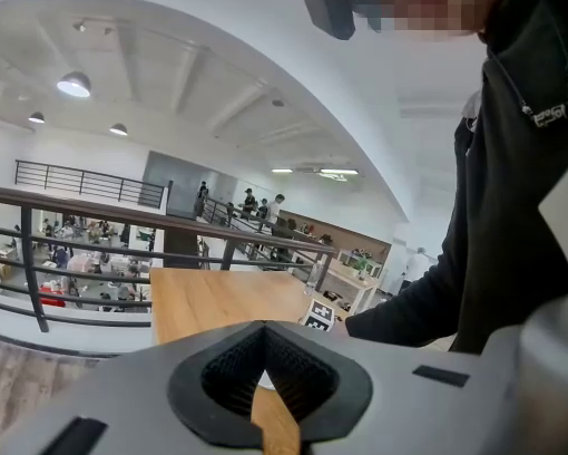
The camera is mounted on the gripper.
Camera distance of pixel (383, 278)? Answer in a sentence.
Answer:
Pixel (383, 278) sits about 3.83 m away.
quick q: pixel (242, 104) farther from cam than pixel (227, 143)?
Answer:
No
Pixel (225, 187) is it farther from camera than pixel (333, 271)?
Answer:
Yes
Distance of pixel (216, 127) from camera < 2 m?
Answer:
No
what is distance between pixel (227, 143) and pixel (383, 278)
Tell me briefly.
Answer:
6.12 m or so.
